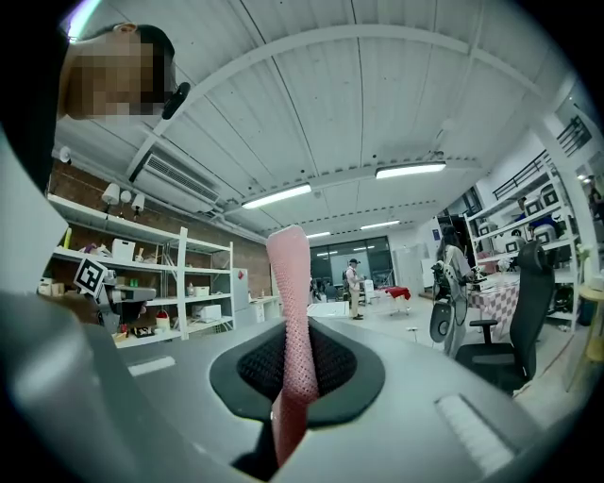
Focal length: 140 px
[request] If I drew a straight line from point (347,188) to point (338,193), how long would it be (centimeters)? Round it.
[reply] 26 cm
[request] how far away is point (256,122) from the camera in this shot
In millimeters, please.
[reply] 1270 mm
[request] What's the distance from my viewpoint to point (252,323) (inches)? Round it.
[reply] 113 in
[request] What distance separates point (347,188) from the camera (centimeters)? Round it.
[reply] 273 cm
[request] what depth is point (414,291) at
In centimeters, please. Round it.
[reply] 413 cm
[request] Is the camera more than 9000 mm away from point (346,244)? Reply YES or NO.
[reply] NO
